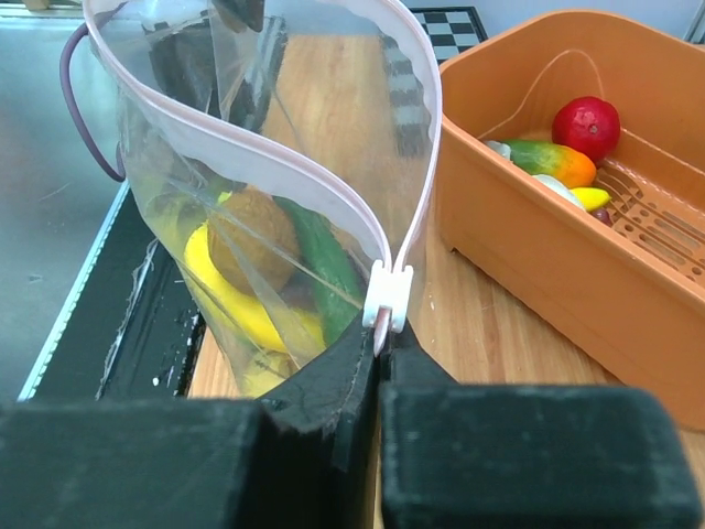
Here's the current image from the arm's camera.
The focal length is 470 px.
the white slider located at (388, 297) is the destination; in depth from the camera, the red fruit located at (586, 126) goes closer
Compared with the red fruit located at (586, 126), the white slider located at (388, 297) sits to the left in the photo.
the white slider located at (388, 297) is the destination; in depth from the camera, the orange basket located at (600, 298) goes closer
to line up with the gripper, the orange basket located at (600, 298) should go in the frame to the left.
